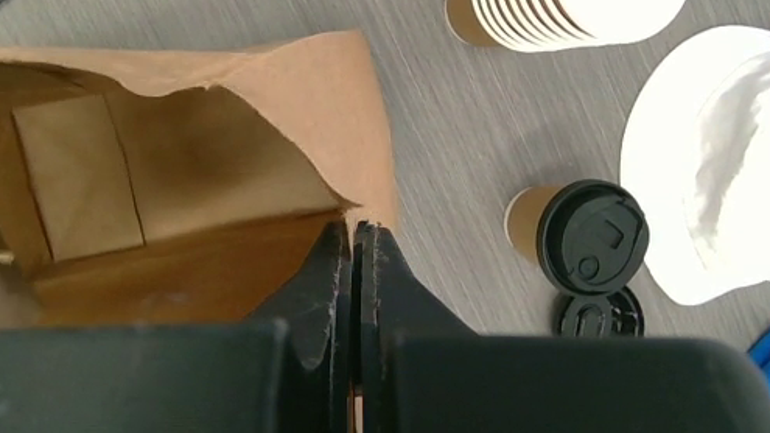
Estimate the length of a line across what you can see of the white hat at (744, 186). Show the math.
Real span ≈ 23.8 cm
Opposite edges: (744, 27), (744, 285)
Span in the image = 285 − 27 = 258 px
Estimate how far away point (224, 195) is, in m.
0.439
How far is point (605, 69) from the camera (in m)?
0.546
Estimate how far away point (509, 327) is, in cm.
54.1
